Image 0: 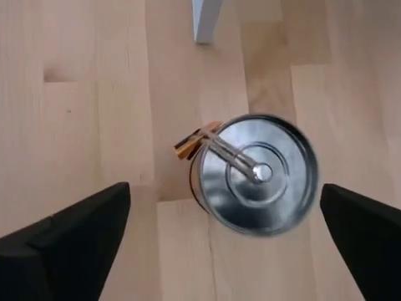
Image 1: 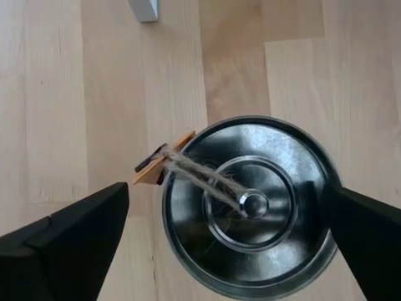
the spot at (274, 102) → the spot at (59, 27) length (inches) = 6.9
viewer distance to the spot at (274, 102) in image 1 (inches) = 7.9
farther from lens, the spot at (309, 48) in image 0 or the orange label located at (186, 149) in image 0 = spot at (309, 48) in image 0
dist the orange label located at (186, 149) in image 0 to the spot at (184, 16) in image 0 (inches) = 6.4
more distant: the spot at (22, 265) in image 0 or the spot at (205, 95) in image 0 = spot at (205, 95) in image 0
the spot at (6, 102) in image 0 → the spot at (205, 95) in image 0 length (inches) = 7.0
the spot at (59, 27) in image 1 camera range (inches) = 8.3
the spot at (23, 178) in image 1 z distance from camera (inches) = 8.1
